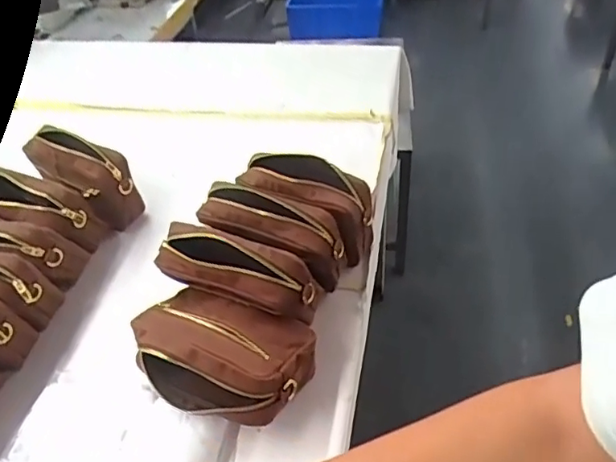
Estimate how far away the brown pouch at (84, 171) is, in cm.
86.8
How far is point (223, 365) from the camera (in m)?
0.587
